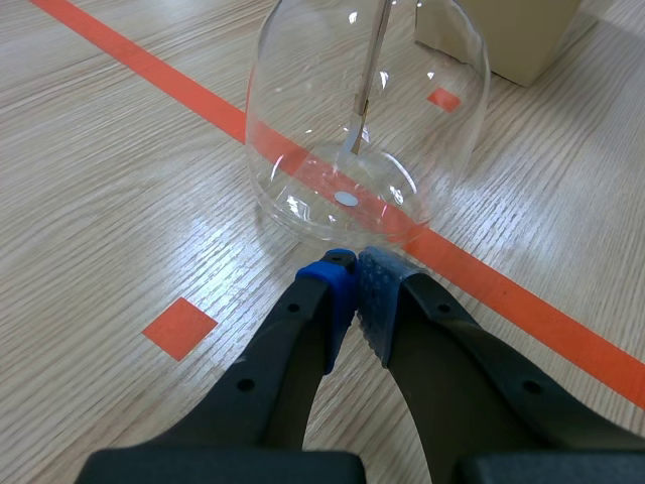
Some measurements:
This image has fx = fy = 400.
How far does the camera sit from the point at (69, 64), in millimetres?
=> 245 millimetres
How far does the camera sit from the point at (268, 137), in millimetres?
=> 219 millimetres
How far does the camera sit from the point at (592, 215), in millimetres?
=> 210 millimetres
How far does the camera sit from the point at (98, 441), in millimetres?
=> 127 millimetres
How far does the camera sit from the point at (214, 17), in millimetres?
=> 298 millimetres
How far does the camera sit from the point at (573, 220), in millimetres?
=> 206 millimetres
